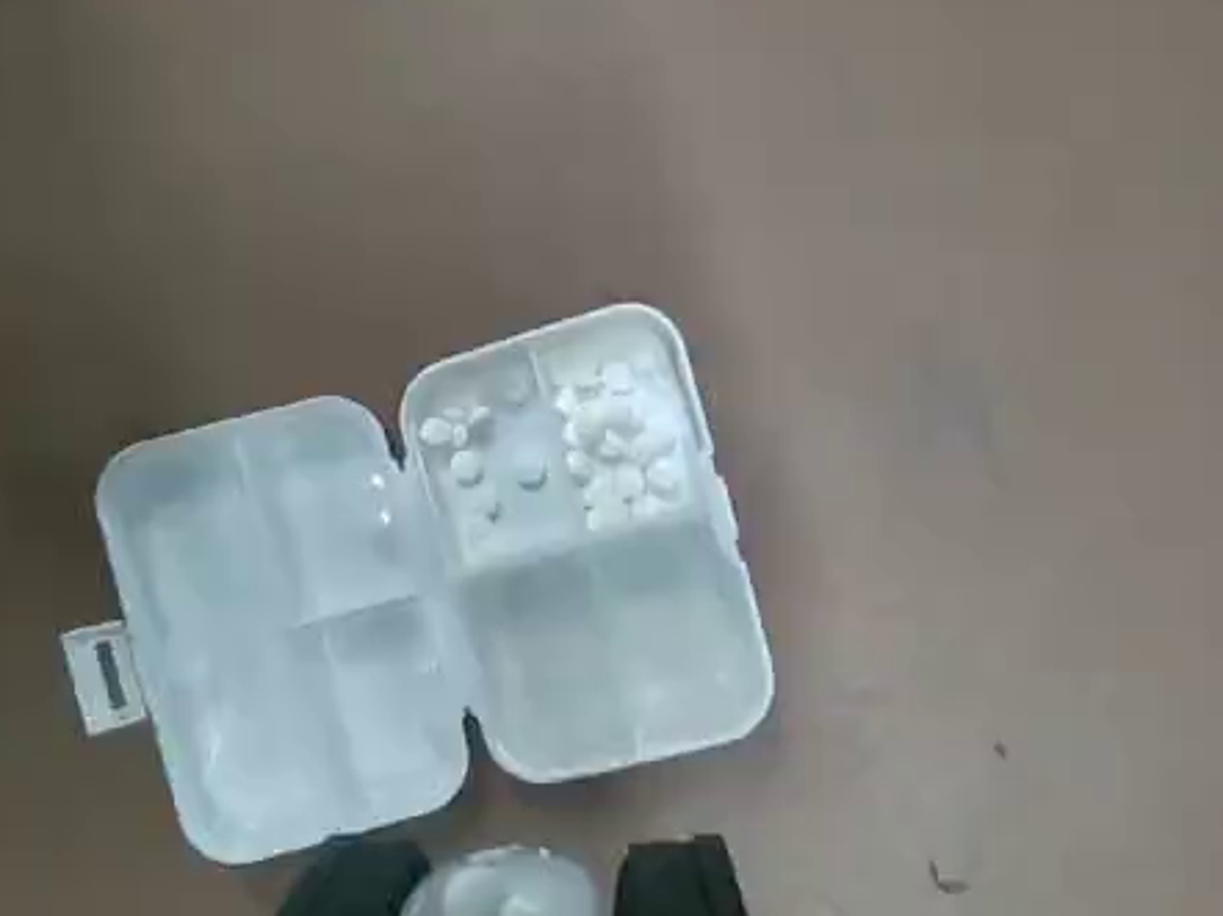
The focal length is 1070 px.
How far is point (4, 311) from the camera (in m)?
0.292
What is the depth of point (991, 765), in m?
0.276
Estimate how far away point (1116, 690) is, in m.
0.273
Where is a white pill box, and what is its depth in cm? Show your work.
Pixel: (327, 596)
Endpoints: (76, 693), (730, 506)
Apparent size = sqrt((730 - 76)**2 + (693 - 506)**2) = 680 px
Actual size ~ 16.3 cm
Depth = focal length * actual size / apparent size = 1070 * 16.3 / 680 = 25.6 cm
